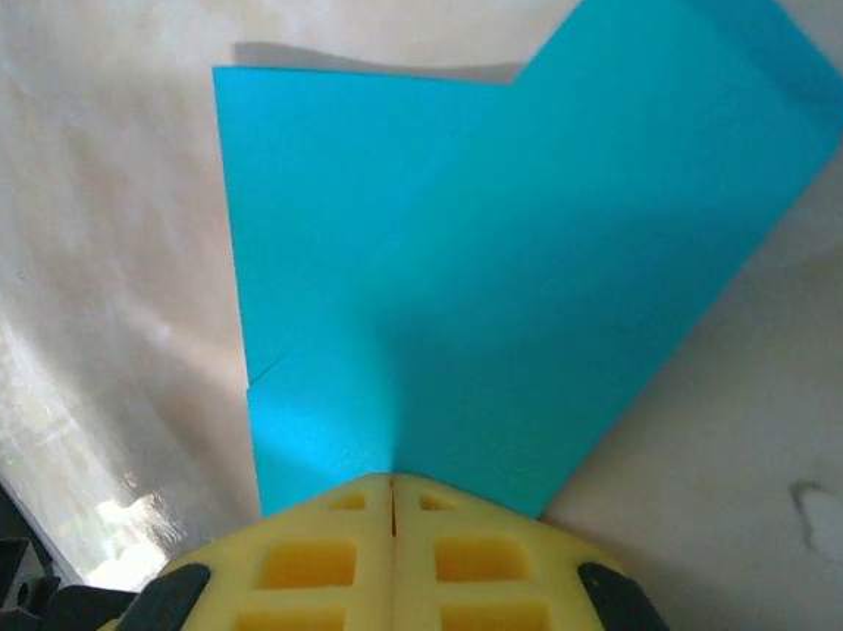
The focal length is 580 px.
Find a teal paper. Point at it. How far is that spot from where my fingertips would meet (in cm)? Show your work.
Where the fingertips would meet: pixel (391, 503), depth ≈ 9.3 cm
Teal paper: pixel (550, 270), depth ≈ 6.3 cm
Ahead = object depth - fingertip depth = 6.3 - 9.3 = -3.0 cm
Right of the fingertips ≈ 1.7 cm
Down from the fingertips ≈ -3.7 cm
Distance = √(ahead² + right² + down²) = √((-3.0)² + 1.7² + (-3.7)²) = 5.1 cm
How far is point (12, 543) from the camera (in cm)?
15.6
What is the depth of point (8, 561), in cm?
15.2
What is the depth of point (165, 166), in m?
0.113
